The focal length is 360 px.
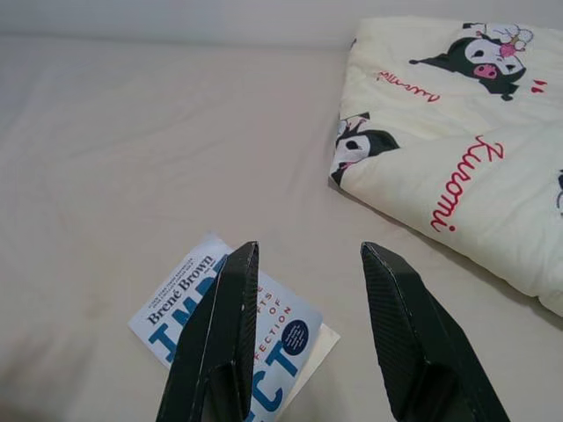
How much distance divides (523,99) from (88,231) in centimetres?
76.3

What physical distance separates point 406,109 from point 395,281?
1.955 ft

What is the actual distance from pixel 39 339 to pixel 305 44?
0.826 metres

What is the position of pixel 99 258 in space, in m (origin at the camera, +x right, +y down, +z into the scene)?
(-0.256, 0.069, 0.489)

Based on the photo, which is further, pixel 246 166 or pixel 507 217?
pixel 246 166

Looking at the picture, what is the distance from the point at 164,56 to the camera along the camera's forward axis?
2.945 feet

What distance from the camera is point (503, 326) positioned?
1.330 ft

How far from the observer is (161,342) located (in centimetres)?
39.5

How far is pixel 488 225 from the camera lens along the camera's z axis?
1.349ft

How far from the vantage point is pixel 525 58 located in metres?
0.701

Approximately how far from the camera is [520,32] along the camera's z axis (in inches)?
29.22

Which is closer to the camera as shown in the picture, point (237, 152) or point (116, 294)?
point (116, 294)

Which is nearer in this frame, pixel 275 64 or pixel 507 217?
pixel 507 217

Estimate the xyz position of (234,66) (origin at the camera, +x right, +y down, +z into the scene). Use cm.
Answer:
(-12.1, -34.7, 85.6)

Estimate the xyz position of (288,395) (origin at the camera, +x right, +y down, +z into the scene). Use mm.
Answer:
(4, 179, 340)

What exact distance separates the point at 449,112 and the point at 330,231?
0.316 meters

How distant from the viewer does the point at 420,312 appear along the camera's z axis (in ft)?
0.250

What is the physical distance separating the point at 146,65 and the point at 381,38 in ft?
1.857

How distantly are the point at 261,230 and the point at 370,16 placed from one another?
62.9 cm

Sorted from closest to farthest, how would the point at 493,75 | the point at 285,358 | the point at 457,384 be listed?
the point at 457,384 < the point at 285,358 < the point at 493,75

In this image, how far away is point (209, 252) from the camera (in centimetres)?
44.6

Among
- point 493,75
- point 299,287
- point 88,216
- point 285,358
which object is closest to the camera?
point 285,358

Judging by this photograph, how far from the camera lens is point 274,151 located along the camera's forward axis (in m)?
0.630
